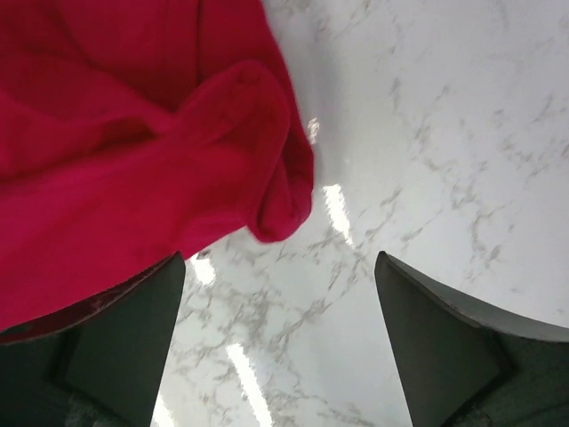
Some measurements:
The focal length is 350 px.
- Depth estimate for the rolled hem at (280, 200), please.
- Maybe 19.8 centimetres.
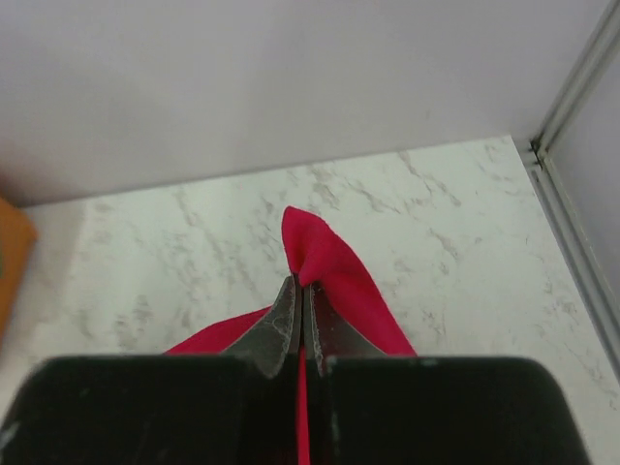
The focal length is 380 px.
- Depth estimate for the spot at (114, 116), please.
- Maybe 58.1 centimetres.
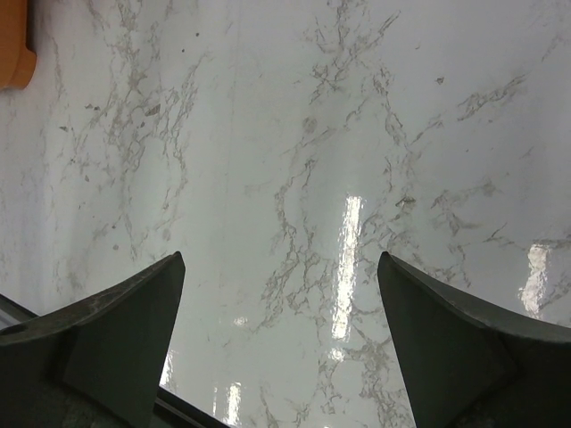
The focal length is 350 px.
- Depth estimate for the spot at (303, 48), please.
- Maybe 27.6 centimetres.
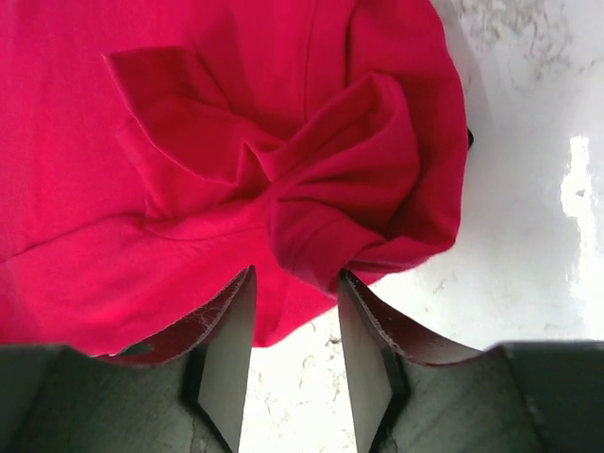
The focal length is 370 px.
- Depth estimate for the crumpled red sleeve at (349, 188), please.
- Maybe 14.9 centimetres.
